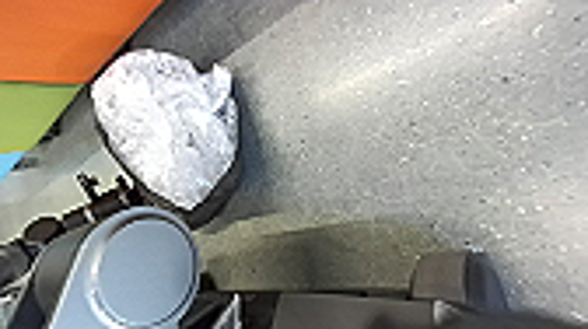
If this photo were flipped top-to-bottom, on which side would the white wad appear, left or right? Answer: left
Which edge of the photo, left or right, is the white wad farther from? Answer: right
